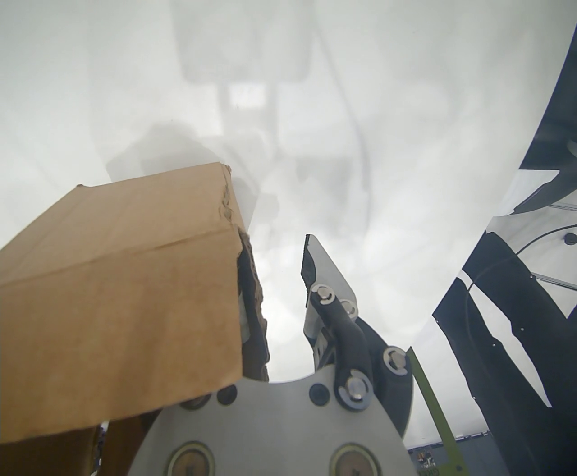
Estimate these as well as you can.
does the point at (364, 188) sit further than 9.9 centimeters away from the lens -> Yes
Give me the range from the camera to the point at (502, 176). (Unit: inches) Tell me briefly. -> Measured from the camera, the point at (502, 176) is 6.3 inches away.
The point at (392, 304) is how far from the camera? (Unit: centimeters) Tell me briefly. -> The point at (392, 304) appears at a camera distance of 24.5 centimeters.
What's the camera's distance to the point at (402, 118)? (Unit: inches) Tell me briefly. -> The range from the camera to the point at (402, 118) is 5.1 inches.
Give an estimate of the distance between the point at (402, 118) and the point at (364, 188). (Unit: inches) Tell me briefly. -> Measured in 3D, the distance from the point at (402, 118) to the point at (364, 188) is 1.9 inches.
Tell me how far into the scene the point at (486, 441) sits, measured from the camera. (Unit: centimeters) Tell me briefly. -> The distance between the lens and the point at (486, 441) is 327.5 centimeters.
